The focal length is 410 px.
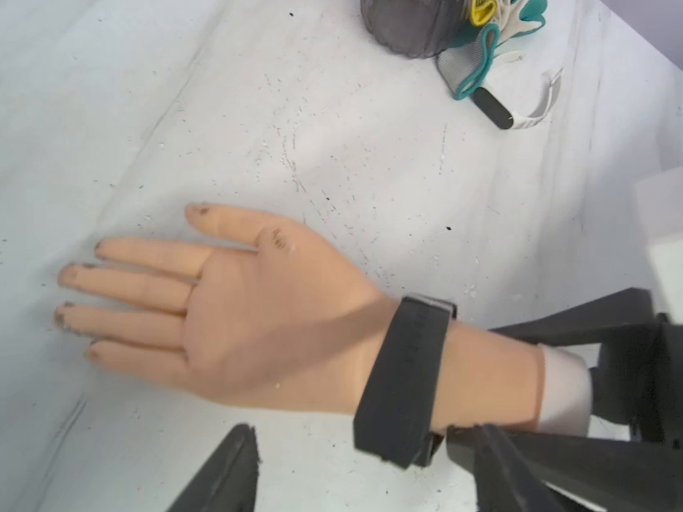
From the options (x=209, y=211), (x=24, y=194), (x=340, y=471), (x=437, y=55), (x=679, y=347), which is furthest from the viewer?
(x=437, y=55)

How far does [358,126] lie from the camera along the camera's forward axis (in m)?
0.341

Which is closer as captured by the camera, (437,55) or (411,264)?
(411,264)

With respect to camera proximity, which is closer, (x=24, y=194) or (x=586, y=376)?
(x=586, y=376)

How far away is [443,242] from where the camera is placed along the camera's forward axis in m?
0.317

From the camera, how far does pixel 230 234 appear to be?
214mm

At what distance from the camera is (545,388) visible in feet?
0.523

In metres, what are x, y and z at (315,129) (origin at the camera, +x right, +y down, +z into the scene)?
(-0.020, -0.098, 0.332)

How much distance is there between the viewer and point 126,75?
31.6 cm

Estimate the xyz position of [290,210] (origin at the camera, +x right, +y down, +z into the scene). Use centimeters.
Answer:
(-3.6, -3.2, 30.3)

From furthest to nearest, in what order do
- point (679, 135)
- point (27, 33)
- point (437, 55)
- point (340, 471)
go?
point (679, 135) > point (437, 55) > point (27, 33) > point (340, 471)

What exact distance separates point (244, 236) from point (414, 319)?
93mm

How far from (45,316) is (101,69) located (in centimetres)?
17.5

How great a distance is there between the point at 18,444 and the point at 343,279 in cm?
18.6

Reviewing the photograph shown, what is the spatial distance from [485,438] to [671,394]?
0.317 feet

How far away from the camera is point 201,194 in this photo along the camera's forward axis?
29.5 centimetres

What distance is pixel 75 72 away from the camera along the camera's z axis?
310 mm

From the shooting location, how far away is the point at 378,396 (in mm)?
157

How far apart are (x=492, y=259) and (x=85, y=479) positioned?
28.2 cm

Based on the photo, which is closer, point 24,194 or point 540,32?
point 24,194

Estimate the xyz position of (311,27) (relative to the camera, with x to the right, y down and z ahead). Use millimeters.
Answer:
(-27, -200, 371)

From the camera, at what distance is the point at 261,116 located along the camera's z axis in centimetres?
32.6

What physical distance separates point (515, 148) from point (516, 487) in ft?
1.131
